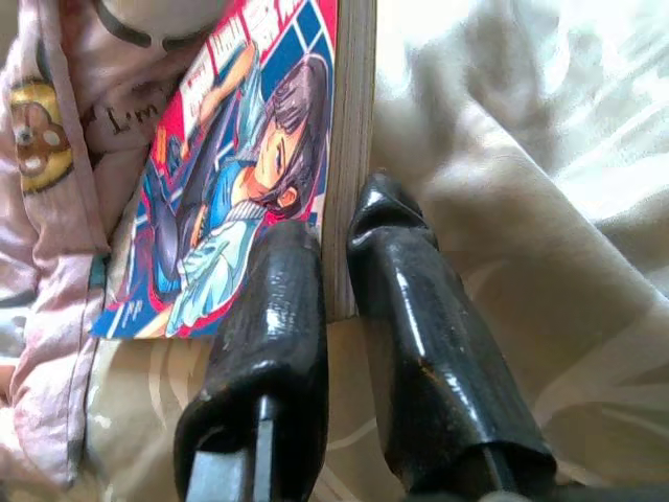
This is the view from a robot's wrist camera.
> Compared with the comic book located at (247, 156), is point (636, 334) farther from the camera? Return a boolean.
False
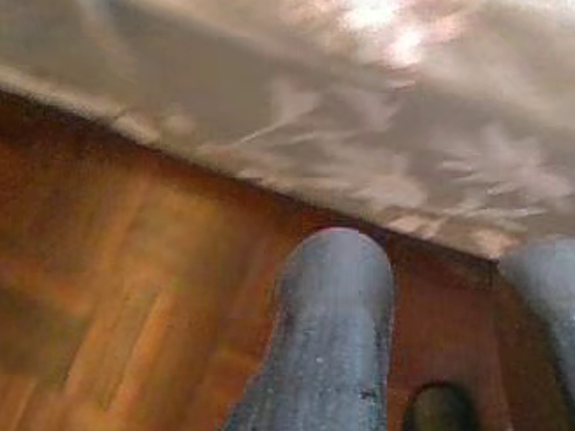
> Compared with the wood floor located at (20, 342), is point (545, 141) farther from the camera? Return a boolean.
False
